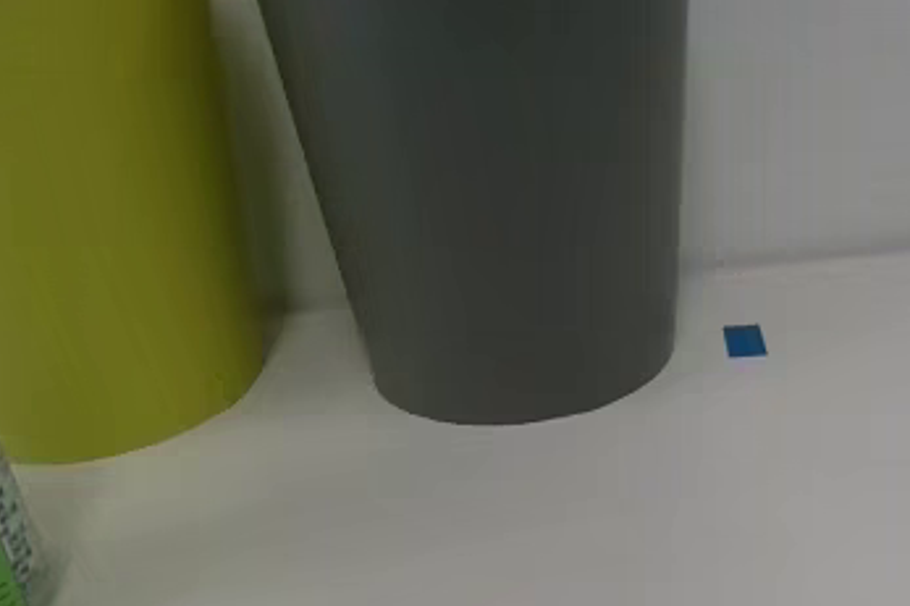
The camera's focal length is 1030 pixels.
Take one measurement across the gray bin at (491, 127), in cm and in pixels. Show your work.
Actual span: about 16.2 cm
Edges: (314, 176), (679, 121)
Span in the image = sqrt((679 - 314)^2 + (176 - 121)^2) = 369 px
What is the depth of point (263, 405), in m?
0.524
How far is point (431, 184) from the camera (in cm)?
41.8
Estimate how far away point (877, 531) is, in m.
0.371
